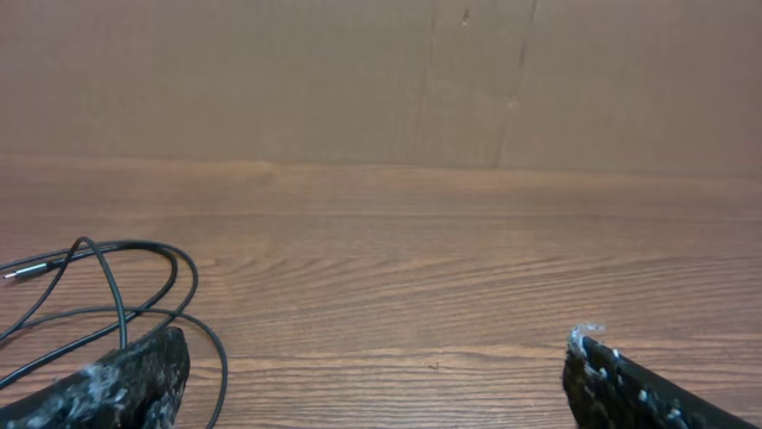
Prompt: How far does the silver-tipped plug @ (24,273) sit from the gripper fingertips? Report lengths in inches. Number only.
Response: 15.3

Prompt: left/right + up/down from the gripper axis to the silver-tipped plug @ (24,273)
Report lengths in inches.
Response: left 12.1, down 4.7

